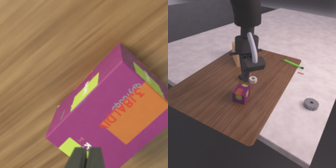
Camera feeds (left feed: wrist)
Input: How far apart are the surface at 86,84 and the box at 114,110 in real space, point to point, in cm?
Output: 2.9
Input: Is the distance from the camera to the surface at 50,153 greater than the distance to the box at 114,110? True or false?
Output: true
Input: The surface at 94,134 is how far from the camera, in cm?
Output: 15.9
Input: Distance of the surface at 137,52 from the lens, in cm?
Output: 18.4
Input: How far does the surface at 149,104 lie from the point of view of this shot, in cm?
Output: 15.0
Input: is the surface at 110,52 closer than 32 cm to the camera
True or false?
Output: true
